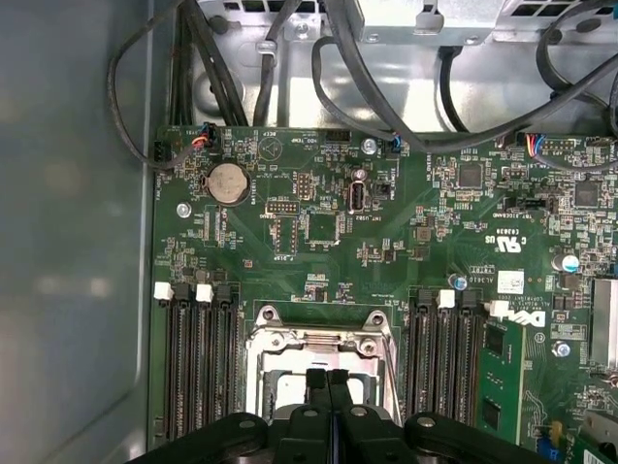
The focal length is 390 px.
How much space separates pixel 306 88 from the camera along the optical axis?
0.212 m

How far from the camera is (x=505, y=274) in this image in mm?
194

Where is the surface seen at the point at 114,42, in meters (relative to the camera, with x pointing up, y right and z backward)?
(0.081, -0.083, -0.163)

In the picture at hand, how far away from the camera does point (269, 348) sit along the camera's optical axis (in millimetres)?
192

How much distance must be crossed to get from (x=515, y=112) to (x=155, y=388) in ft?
0.792

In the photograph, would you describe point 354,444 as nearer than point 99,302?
Yes

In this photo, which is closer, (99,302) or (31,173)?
(31,173)

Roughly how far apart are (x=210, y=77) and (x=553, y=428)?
0.251 meters

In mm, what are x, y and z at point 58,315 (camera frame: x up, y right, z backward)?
(-30, -88, -134)

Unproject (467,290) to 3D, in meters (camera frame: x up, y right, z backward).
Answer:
(-0.027, 0.073, -0.177)

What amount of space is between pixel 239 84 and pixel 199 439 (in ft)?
0.596

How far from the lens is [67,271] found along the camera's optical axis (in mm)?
138

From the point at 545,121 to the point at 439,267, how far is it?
97mm

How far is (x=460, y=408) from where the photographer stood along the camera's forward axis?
192mm

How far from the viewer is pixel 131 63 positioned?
17.5 centimetres

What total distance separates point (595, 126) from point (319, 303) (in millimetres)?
174

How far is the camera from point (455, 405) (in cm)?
19.2

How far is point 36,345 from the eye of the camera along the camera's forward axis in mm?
124

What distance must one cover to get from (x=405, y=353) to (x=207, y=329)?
0.101 metres

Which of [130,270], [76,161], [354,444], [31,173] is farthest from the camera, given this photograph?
[130,270]

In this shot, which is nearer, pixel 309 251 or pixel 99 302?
pixel 99 302

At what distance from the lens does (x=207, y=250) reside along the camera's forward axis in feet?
0.654

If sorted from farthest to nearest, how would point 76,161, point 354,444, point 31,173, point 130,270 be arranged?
point 130,270 → point 76,161 → point 31,173 → point 354,444
